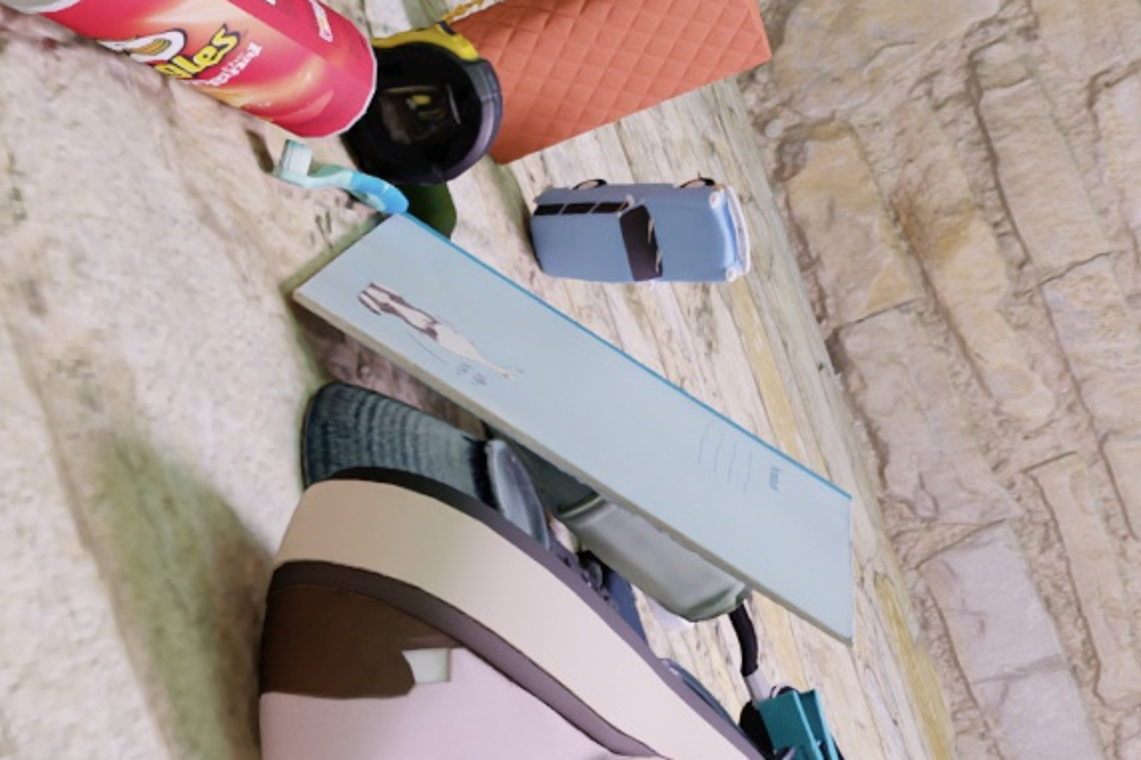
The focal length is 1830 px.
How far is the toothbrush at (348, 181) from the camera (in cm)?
76.9
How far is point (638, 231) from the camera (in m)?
1.051
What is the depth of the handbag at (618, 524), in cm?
89.1
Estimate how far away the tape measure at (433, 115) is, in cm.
82.0
